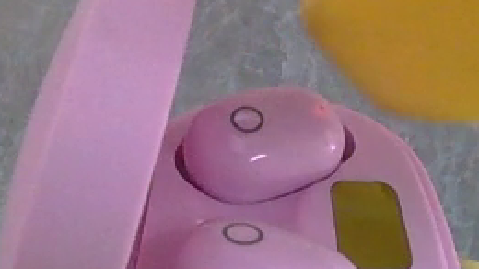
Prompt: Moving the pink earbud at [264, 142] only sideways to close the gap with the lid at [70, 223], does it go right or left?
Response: left

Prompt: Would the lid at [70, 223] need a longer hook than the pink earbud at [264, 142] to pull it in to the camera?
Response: no

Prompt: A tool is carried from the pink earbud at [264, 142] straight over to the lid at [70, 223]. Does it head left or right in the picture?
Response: left

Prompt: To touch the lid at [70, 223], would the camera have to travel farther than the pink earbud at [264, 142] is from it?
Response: no

